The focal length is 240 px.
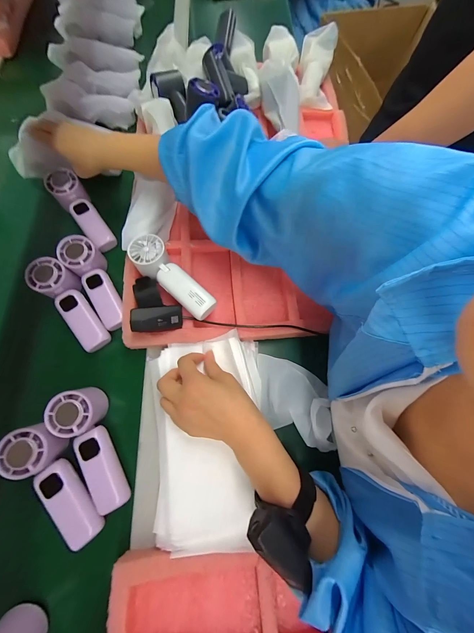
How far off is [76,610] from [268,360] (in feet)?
1.314

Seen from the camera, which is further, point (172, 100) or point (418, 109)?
point (172, 100)

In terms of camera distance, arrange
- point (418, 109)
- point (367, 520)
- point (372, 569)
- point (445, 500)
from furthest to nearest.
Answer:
point (418, 109), point (367, 520), point (372, 569), point (445, 500)

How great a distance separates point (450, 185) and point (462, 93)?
1.035 feet

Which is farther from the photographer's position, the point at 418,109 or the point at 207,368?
the point at 418,109

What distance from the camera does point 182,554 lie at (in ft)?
0.856

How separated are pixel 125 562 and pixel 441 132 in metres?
0.689

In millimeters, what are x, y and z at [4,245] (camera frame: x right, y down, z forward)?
(-456, -139, 469)

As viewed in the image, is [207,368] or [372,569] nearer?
[372,569]

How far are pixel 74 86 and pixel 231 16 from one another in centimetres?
34.9

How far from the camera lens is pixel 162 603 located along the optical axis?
0.853ft

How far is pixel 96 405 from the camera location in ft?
1.103

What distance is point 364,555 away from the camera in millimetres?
205

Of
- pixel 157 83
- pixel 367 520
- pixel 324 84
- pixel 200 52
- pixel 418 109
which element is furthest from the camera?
pixel 324 84

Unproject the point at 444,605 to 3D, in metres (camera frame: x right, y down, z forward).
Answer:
(0.103, 0.144, 0.121)

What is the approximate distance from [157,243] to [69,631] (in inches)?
19.47

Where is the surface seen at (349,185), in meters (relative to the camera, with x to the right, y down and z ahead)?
(0.092, -0.108, 0.201)

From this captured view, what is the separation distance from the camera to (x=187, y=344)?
0.353m

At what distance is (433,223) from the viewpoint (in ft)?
0.538

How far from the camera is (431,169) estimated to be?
0.533ft

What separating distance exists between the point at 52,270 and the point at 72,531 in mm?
338

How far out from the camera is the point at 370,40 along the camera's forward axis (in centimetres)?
88.2

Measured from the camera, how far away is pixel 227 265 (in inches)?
16.20
